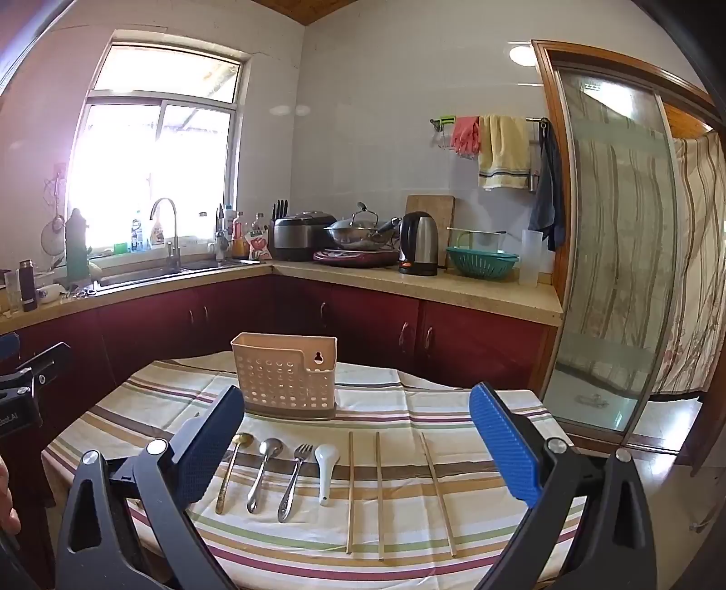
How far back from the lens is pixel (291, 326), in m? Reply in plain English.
1.23 m or so.
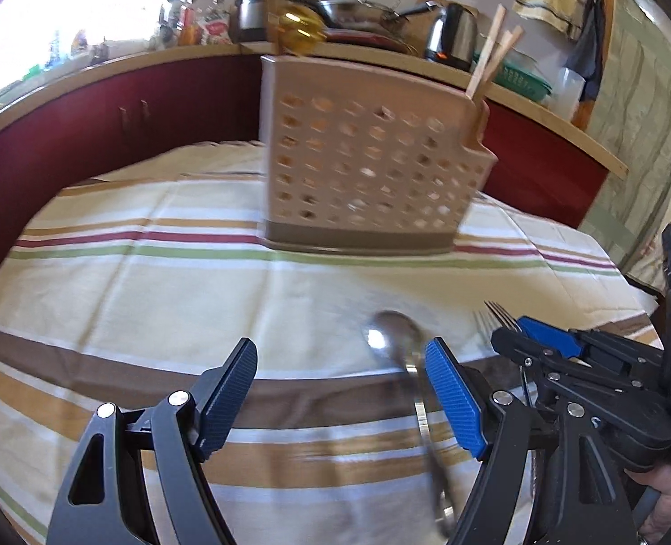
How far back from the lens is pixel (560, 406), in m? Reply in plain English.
0.08 m or so.
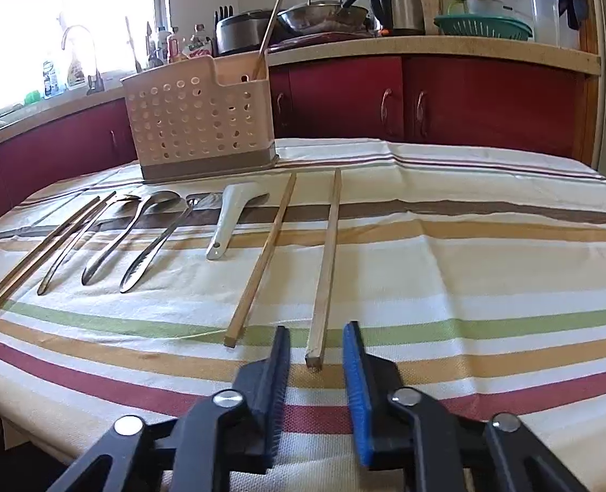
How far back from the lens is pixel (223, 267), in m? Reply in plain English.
0.20 m or so.
